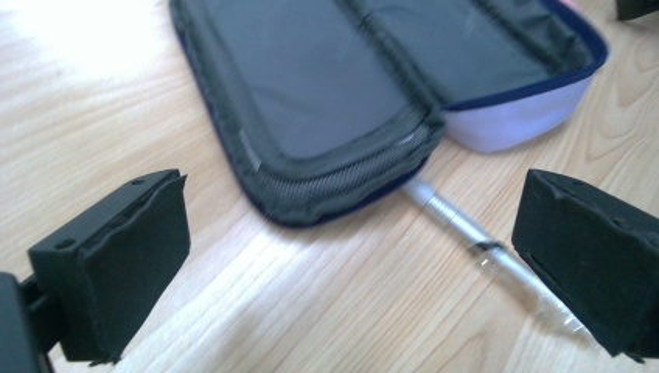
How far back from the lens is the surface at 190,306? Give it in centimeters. 14.2 cm.
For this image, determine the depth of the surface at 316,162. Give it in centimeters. 16.3 cm.
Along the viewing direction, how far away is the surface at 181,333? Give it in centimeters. 13.7 cm.
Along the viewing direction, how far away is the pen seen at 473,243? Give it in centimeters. 16.6 cm.
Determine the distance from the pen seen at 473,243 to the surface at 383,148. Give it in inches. 2.5 in.
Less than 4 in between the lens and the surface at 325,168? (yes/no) No.
